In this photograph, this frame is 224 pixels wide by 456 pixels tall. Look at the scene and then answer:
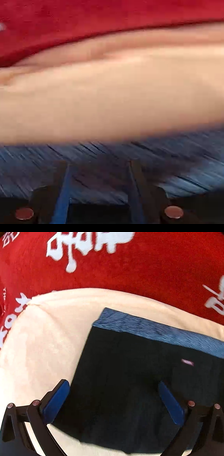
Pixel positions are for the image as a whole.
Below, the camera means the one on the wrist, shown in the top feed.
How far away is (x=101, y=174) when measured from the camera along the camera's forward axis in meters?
0.145

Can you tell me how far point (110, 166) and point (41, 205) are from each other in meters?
0.063

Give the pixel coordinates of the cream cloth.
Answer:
[142, 92]

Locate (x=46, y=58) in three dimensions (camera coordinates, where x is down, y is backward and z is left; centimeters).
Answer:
(-3.4, -14.4, 4.1)

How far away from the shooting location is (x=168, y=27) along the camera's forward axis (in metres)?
0.136

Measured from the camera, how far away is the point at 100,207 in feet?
0.466

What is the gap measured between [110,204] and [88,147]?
0.039 metres

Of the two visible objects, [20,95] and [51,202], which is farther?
[20,95]

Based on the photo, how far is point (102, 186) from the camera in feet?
0.473

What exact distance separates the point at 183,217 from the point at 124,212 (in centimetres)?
6.9

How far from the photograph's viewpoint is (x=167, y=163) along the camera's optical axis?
0.141 meters

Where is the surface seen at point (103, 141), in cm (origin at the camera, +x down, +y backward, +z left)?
(1.8, -14.7, 0.5)

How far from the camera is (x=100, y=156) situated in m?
0.146

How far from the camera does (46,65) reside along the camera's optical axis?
0.144 metres

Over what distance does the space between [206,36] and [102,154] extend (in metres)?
0.097

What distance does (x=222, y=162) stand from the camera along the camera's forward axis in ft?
0.451
